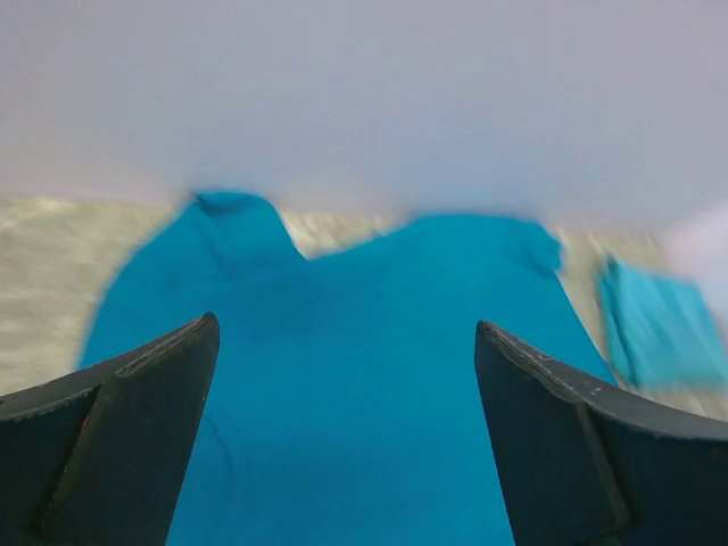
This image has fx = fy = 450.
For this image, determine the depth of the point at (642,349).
0.640 meters
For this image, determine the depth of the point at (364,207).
0.536 meters
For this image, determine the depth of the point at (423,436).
0.480 meters
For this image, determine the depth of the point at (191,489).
0.375 meters
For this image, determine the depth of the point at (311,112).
0.372 meters
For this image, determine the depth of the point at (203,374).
0.136 meters
